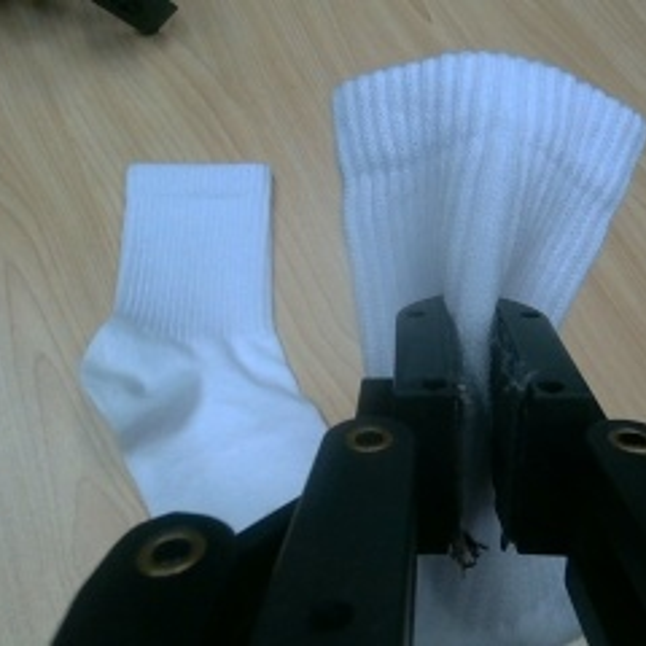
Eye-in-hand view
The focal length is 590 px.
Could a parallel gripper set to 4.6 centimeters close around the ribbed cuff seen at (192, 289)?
nope
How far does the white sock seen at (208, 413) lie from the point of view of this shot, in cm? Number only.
25.5
